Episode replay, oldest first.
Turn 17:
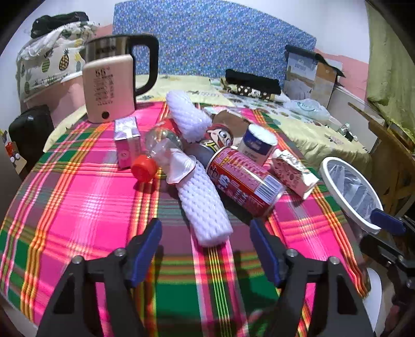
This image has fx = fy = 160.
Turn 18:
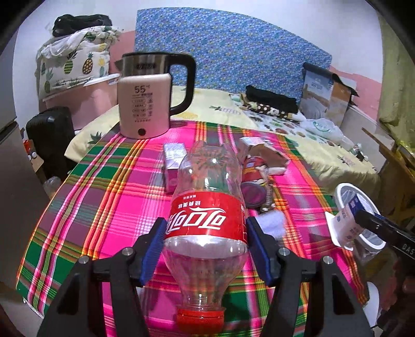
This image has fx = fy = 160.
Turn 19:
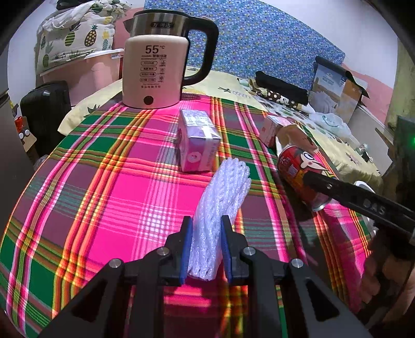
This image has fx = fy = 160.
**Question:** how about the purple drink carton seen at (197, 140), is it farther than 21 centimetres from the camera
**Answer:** No.

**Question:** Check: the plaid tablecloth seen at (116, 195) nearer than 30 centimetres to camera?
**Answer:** Yes.

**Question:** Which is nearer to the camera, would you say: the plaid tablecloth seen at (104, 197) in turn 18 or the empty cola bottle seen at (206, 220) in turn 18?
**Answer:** The empty cola bottle.

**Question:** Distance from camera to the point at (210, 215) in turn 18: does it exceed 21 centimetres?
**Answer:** No.

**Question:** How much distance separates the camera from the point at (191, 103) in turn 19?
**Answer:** ~34.7 centimetres.

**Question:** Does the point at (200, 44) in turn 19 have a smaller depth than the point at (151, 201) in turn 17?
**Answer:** No.

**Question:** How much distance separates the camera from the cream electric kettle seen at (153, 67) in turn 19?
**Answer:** ~23.1 centimetres.

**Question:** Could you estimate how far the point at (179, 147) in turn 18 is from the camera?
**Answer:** ~25.4 centimetres.

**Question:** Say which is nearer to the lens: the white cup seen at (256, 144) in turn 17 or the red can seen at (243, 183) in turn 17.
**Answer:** The red can.

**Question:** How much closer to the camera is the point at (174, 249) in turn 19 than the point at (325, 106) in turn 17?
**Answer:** 95.3 centimetres.

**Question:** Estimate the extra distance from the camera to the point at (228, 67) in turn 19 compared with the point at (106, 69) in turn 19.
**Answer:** ~49.2 centimetres.

